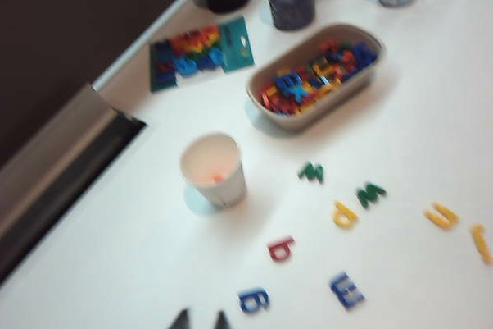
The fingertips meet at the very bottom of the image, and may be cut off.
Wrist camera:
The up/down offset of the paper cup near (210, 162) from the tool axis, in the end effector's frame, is 127 millimetres down.
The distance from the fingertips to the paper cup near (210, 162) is 366 millimetres.
